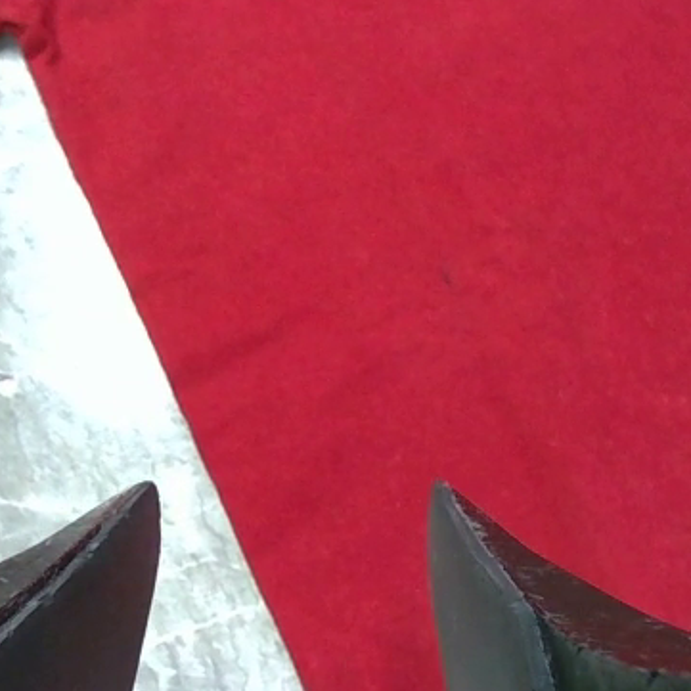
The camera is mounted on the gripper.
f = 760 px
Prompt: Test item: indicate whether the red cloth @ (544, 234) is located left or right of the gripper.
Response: right

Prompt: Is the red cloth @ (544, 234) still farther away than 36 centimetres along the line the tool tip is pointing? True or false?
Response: False

